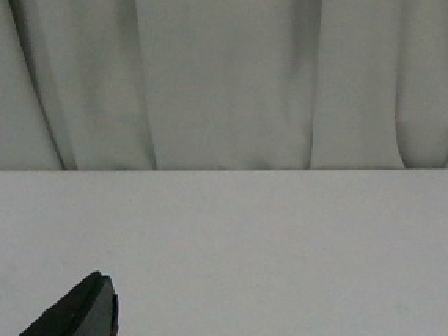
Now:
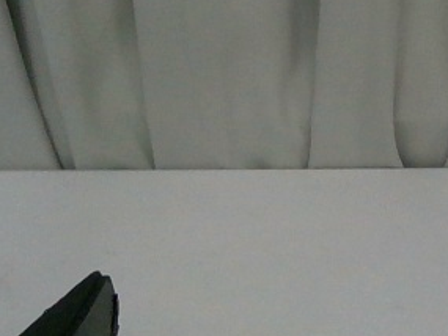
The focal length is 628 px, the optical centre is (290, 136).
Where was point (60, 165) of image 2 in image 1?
[62, 165]
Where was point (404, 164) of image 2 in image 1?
[406, 164]
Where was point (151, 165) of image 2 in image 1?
[153, 166]
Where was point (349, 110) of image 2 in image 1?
[351, 111]
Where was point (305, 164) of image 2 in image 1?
[307, 164]
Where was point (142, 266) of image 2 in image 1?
[144, 266]
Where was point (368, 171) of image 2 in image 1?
[370, 172]
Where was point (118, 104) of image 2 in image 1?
[120, 104]
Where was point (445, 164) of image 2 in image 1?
[447, 164]
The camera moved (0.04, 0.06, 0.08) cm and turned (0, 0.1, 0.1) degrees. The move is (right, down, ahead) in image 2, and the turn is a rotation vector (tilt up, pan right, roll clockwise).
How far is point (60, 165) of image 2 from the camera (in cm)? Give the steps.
Same point in image 1: (62, 165)
Lens distortion: small
Without the rotation = (62, 165) rotated by (0, -0.1, -0.1) degrees = (61, 165)
Parallax in x = 61 - 60 = 1 px, too small to triangulate
Depth ~ 59.7 cm
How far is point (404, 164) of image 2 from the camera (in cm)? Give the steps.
Same point in image 1: (406, 164)
Lens distortion: small
Without the rotation = (406, 164) rotated by (0, -0.1, -0.1) degrees = (405, 164)
Parallax in x = 405 - 404 = 1 px, too small to triangulate
Depth ~ 59.2 cm
